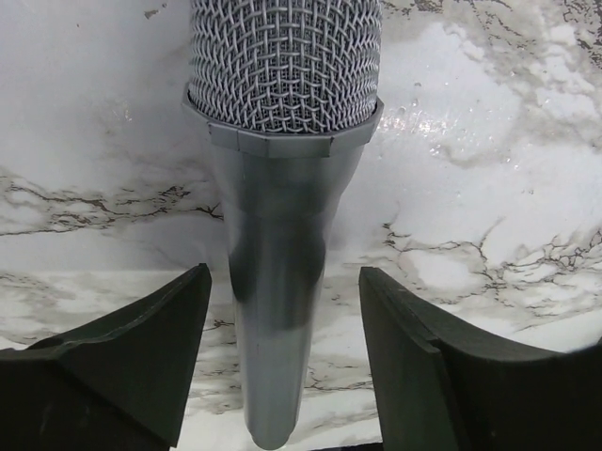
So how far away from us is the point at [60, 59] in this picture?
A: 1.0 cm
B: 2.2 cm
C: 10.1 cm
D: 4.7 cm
C
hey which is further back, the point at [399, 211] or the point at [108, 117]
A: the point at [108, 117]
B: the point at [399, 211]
B
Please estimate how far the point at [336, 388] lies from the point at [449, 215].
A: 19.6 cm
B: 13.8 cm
B
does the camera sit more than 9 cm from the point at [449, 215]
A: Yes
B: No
A
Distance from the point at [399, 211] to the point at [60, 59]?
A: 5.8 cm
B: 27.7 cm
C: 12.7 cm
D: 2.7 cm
C
